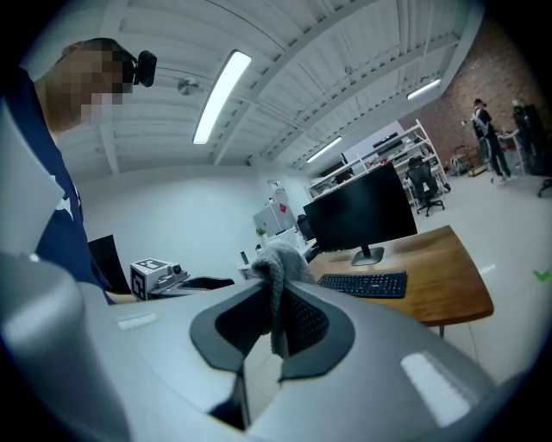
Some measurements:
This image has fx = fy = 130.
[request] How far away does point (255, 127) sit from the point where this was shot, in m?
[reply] Approximately 2.19 m.
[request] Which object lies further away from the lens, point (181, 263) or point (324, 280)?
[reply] Point (181, 263).
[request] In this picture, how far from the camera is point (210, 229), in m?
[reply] Approximately 1.98 m.
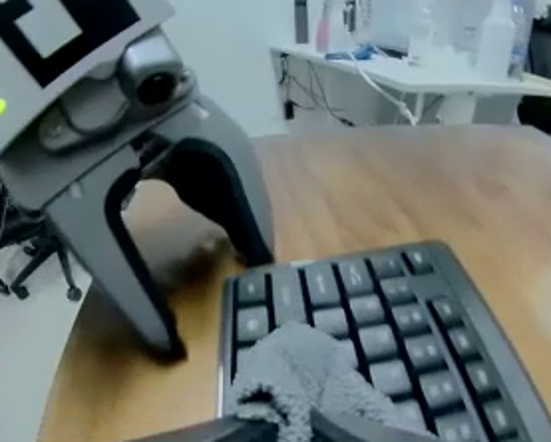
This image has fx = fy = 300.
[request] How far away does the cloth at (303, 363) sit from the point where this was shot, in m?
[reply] Approximately 0.11 m.
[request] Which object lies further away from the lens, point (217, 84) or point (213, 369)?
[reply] Point (217, 84).
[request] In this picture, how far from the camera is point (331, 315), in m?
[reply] Approximately 0.14 m.
